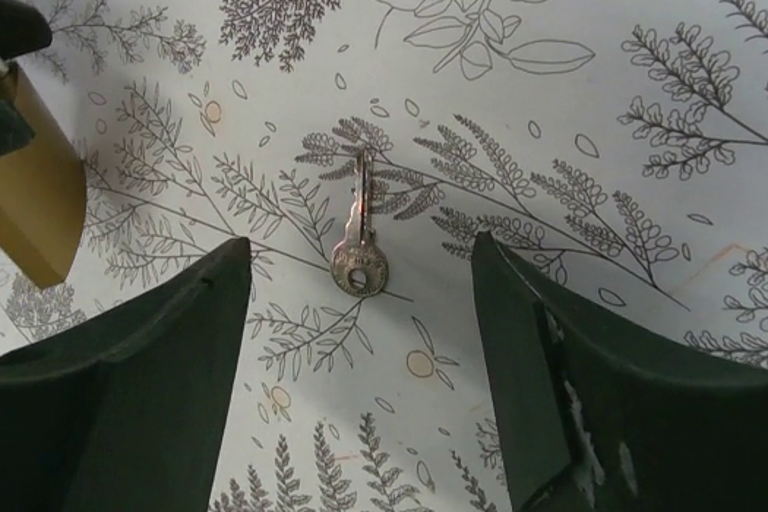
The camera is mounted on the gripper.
Input: Quick one: fingertip distance to the silver key at column 359, row 262?
Output: The Euclidean distance from the gripper fingertips to the silver key at column 359, row 262 is 2.4 cm.
Input: Check whether the brass padlock at column 27, row 196 sits less than 7.9 cm away from the jaw tips. Reply YES or NO.
Output: NO
